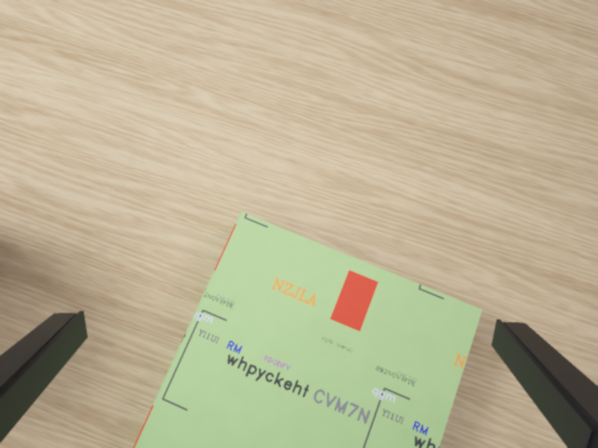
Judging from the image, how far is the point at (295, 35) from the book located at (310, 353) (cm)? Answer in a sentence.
In the real scene, the point at (295, 35) and the book located at (310, 353) are separated by 19.0 cm, point to point.
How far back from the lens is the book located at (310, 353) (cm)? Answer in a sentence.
Seen from the camera, the book located at (310, 353) lies at a depth of 20.0 cm.
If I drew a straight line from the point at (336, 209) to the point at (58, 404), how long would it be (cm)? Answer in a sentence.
A straight line from the point at (336, 209) to the point at (58, 404) would be 17.8 cm long.
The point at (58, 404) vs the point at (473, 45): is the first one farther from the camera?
no
